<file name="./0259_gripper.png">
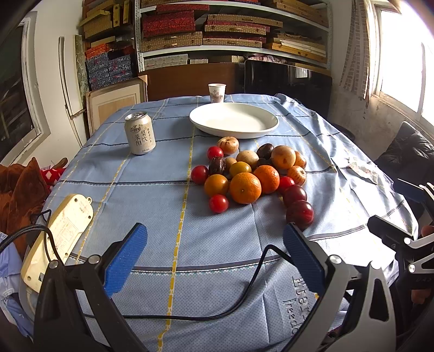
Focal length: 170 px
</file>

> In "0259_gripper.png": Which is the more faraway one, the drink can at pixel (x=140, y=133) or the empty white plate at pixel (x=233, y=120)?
The empty white plate.
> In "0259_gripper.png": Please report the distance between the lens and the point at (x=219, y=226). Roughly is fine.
21 cm.
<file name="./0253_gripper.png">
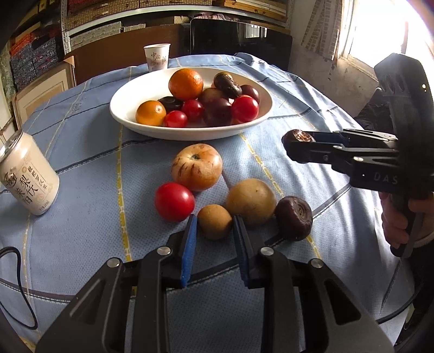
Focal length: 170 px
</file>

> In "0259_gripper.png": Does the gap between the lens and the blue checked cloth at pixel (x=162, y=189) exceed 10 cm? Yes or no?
Yes.
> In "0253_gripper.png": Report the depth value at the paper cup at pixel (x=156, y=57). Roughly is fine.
33 cm.
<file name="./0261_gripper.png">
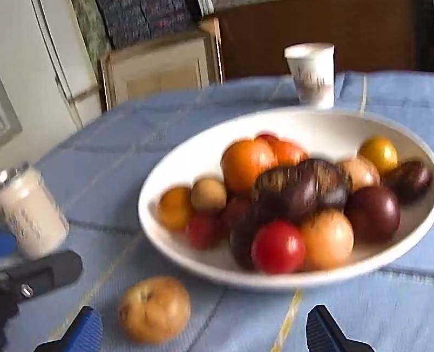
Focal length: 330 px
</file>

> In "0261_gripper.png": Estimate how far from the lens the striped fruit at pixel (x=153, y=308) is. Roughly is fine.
18 cm.
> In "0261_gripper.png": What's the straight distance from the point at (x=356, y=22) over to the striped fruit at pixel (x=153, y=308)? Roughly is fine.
123 cm.
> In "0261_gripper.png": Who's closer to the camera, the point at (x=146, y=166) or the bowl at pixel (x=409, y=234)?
The bowl at pixel (x=409, y=234).
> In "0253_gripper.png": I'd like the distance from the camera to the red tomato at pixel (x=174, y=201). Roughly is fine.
12 cm.
